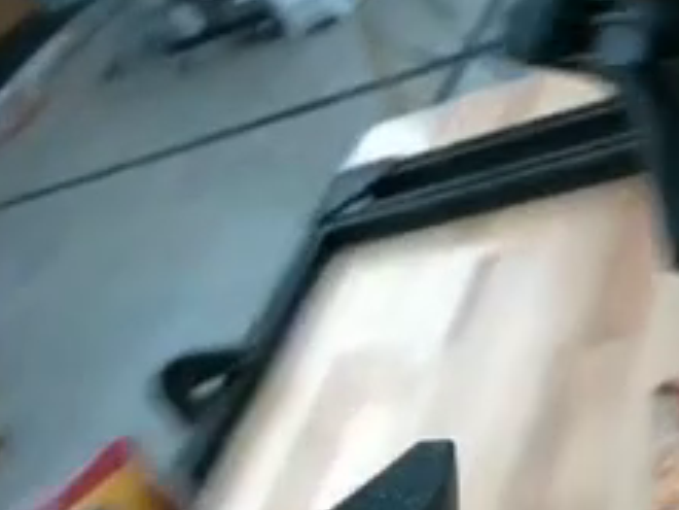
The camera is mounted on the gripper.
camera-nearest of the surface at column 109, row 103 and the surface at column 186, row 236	the surface at column 186, row 236
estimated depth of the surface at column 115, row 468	48 centimetres
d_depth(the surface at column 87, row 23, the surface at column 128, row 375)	331 centimetres
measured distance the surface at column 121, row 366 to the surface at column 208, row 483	247 centimetres
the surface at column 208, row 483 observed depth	62 centimetres
